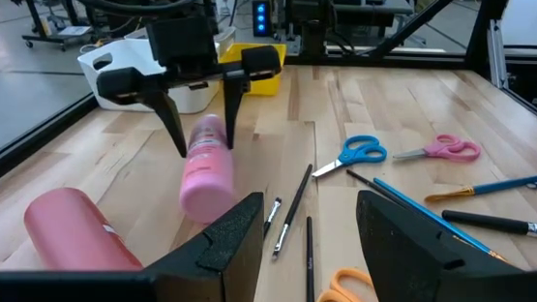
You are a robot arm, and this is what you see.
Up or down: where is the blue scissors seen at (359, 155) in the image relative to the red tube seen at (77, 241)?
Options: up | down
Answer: up
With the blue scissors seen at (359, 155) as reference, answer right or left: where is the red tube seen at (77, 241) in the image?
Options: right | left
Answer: left
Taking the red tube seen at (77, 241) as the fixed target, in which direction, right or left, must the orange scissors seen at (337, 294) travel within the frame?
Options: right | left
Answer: left
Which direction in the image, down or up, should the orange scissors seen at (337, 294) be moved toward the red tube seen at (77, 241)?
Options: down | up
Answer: up
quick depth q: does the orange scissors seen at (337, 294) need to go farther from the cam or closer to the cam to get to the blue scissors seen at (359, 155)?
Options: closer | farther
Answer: farther
